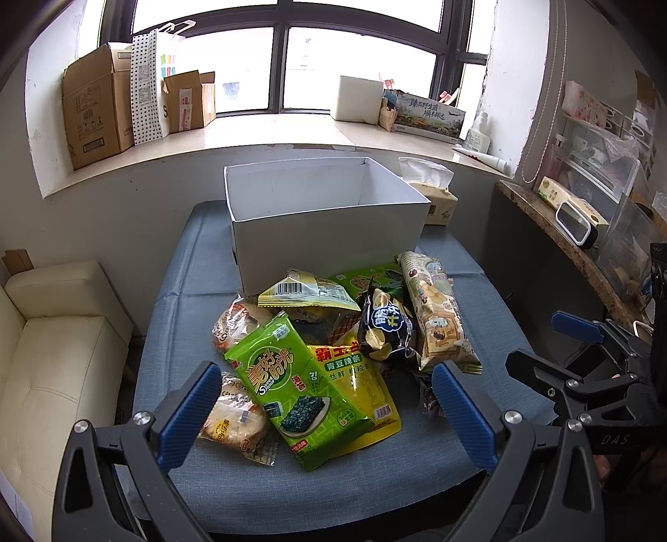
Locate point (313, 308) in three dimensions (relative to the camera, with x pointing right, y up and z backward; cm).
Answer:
(-1.8, -2.3, -29.2)

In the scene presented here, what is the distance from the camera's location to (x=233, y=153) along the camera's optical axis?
0.47m

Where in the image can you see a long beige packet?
(438, 313)

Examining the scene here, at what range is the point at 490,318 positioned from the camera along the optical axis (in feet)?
1.19

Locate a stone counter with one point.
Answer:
(555,225)

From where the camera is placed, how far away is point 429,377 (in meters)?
0.25

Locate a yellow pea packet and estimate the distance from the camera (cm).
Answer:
(367,396), 23.8 cm

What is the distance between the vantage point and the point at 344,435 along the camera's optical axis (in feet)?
0.68

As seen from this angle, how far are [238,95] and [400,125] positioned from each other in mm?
659

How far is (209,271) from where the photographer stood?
0.37 meters

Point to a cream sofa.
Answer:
(58, 346)

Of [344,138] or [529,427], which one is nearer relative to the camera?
[529,427]

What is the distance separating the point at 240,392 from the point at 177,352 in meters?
0.11

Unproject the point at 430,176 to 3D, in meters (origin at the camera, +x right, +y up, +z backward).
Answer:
(0.221, 0.246, -0.490)

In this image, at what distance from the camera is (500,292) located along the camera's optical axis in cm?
106.5

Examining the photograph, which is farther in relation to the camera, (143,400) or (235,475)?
(143,400)

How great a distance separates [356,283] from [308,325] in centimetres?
9.2

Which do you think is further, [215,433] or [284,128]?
[284,128]

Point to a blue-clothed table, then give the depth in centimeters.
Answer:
[200, 267], 37.6 centimeters

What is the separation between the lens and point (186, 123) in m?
0.61

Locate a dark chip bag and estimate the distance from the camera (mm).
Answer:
(386, 329), 255 mm

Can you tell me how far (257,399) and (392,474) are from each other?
0.15 metres

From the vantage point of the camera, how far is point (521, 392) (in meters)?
0.27
